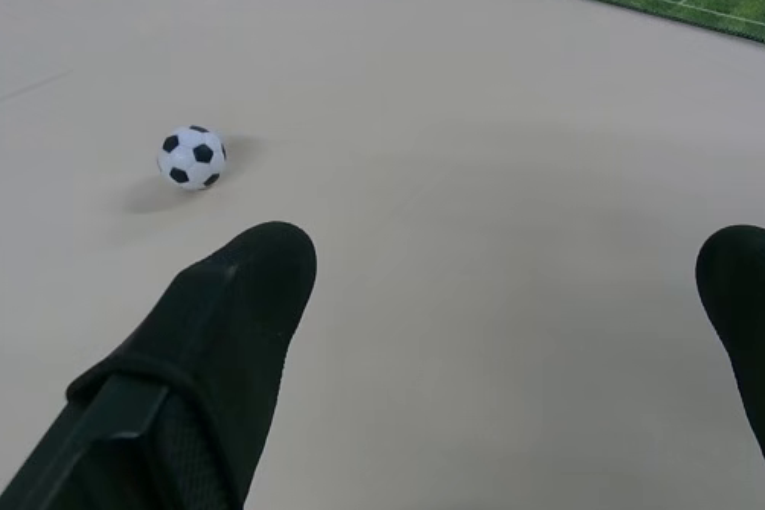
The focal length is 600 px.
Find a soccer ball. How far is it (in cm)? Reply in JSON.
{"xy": [194, 153], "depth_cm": 21.3}
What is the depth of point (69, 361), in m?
0.159
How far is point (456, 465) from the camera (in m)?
0.125
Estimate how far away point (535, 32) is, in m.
0.295
